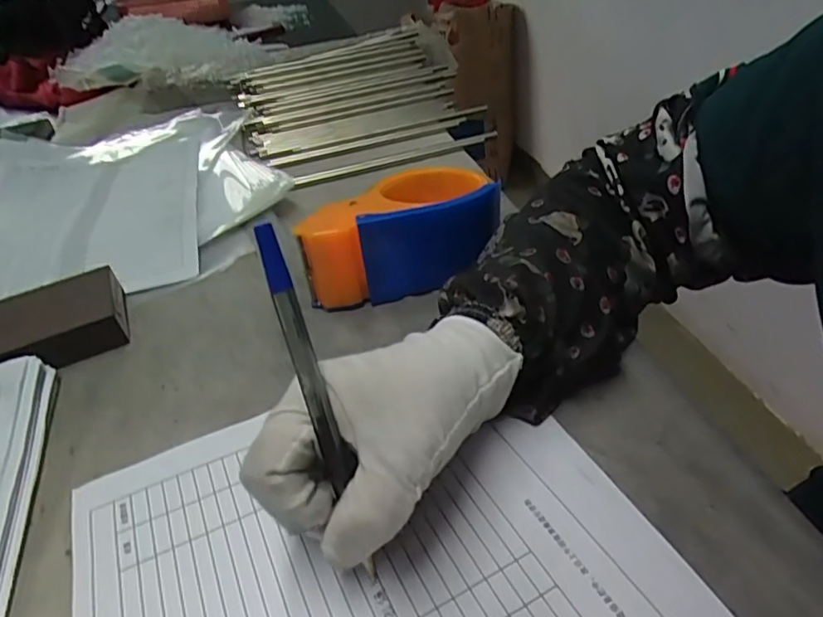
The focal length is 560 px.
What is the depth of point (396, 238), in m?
0.351
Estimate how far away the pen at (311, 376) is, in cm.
20.5
